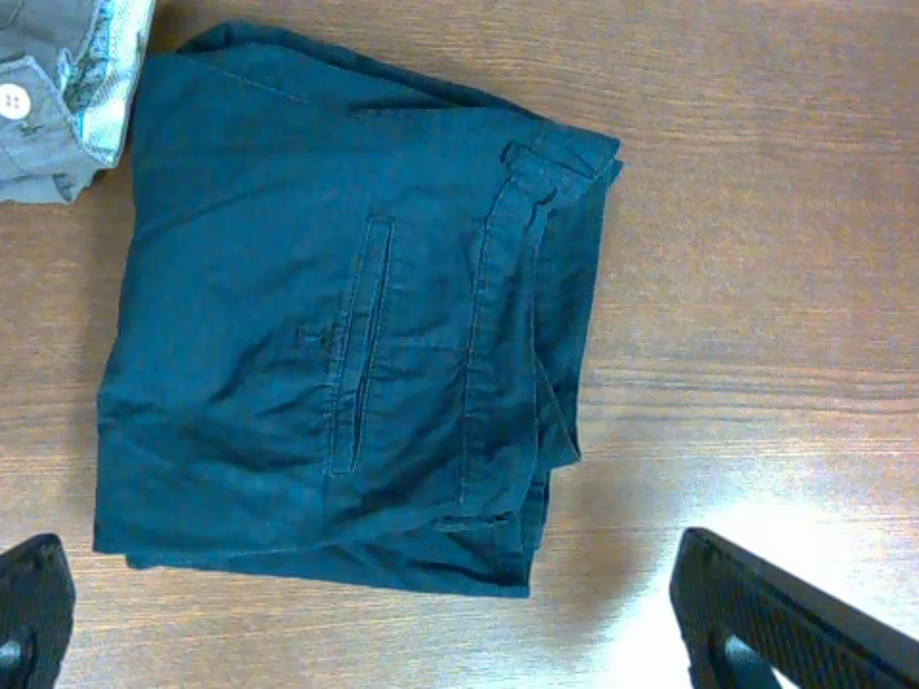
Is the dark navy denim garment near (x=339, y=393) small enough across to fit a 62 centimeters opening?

Yep

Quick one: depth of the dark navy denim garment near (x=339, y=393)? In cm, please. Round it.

33 centimeters

